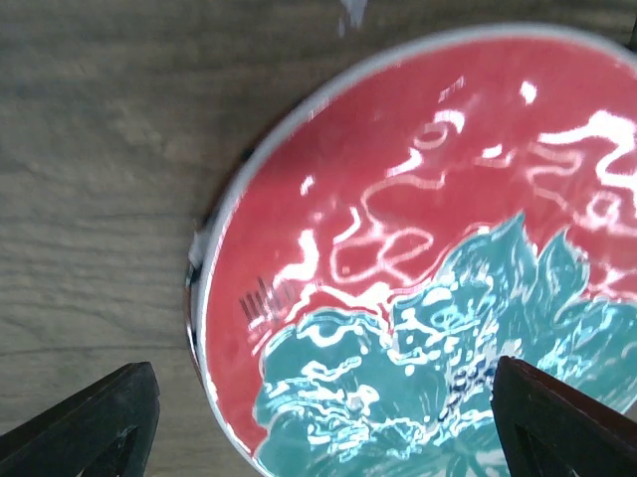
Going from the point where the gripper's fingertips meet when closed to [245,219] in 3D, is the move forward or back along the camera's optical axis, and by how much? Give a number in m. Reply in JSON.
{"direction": "forward", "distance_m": 0.031}

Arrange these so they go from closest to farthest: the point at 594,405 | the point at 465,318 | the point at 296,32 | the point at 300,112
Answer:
the point at 594,405 < the point at 300,112 < the point at 296,32 < the point at 465,318

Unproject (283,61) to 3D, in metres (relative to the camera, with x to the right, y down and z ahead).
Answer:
(-0.015, -0.067, 0.144)

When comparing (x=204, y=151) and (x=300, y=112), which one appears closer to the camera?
(x=300, y=112)

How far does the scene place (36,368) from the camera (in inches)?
6.47

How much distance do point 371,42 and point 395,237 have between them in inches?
2.97

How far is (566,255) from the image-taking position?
0.572 feet

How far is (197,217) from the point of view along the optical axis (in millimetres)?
157

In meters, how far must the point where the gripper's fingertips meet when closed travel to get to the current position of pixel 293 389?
0.072

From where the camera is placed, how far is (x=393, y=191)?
0.147m

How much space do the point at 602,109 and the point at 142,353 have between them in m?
0.210

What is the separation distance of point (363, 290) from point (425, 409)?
75 millimetres

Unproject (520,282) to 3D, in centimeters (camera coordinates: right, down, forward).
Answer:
(8.9, 1.8, 17.4)

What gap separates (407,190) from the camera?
0.148 metres

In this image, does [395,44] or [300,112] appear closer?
[300,112]

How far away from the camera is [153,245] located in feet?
0.516

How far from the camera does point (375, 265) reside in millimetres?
157

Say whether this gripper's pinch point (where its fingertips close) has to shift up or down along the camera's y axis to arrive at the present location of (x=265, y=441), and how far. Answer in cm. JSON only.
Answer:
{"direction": "down", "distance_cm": 4.7}

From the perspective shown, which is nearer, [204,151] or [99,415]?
[99,415]

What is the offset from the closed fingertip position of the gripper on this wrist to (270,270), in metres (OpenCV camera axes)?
(-0.019, -0.024, 0.045)

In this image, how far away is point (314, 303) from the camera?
0.154 metres

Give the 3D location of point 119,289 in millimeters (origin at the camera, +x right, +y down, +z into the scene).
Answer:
(-84, 20, 160)

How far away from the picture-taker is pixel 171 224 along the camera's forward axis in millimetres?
156

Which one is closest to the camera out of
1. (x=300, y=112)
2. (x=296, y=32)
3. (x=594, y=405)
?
(x=594, y=405)

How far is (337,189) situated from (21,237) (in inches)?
4.78

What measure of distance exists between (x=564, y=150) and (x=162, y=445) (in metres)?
0.225

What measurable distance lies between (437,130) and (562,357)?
0.445 ft
